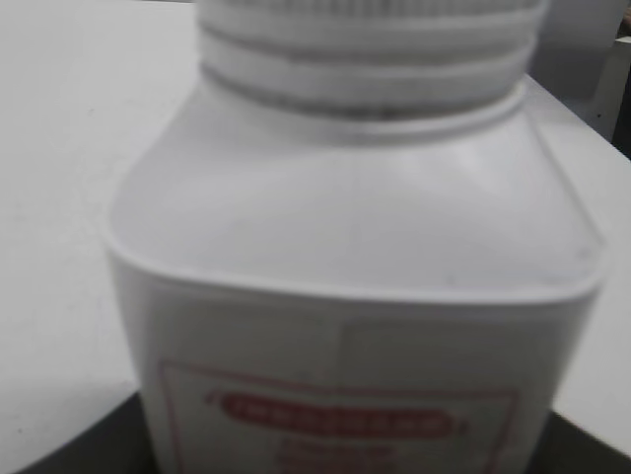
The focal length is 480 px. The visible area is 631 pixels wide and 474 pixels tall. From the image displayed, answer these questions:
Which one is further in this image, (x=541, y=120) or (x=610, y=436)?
(x=541, y=120)

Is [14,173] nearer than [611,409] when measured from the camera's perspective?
No

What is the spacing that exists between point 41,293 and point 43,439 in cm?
5.9

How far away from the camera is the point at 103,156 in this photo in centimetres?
25.0

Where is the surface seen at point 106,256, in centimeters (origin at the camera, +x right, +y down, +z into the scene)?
(-7.8, 1.3, 18.3)

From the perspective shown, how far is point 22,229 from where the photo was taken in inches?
7.77

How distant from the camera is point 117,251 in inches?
7.25

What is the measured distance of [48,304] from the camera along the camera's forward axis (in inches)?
6.42

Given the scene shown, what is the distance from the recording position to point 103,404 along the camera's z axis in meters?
0.133

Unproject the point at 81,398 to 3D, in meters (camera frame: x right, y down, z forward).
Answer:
(-0.064, 0.049, 0.134)

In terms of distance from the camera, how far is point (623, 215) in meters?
0.216

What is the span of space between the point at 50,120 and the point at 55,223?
11.2cm

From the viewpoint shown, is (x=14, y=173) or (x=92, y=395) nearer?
(x=92, y=395)

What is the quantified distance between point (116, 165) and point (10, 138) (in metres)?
0.073

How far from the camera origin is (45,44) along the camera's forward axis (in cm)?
41.2

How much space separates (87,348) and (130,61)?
0.289 m

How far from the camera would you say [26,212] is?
207 millimetres
